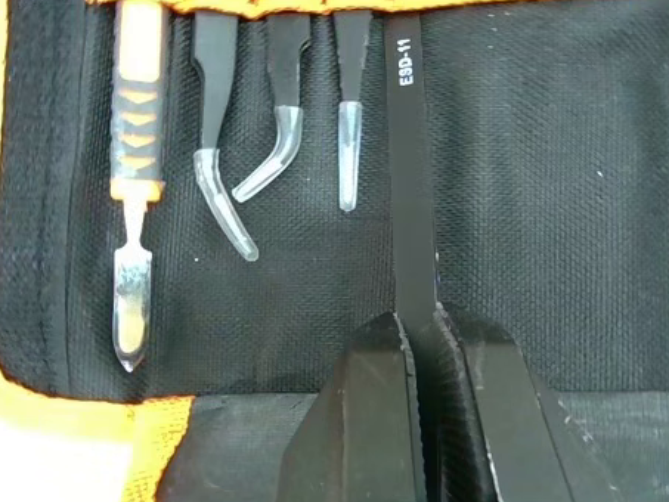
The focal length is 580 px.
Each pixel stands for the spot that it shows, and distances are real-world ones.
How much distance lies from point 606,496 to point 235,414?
2.69 inches

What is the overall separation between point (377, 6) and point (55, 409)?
98 mm

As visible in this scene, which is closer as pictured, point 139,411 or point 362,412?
point 362,412

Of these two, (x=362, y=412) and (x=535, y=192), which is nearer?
(x=362, y=412)

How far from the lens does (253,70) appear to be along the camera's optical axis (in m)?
0.120

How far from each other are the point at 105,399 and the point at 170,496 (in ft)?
0.073

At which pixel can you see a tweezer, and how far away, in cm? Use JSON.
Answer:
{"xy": [405, 160], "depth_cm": 10.3}

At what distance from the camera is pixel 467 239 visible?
0.358 ft

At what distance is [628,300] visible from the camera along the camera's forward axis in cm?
10.5

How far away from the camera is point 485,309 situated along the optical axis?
108mm

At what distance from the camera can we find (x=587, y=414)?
0.103 metres

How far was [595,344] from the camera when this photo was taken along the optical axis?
0.105 metres

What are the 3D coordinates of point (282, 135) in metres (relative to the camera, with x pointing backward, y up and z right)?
(-0.115, 0.022, -0.010)

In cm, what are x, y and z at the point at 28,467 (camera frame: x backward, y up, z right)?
(-10.8, -4.0, -5.6)

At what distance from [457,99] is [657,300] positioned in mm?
54

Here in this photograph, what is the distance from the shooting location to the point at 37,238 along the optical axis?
0.369ft

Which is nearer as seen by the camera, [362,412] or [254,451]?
[362,412]

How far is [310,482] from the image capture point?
0.062m
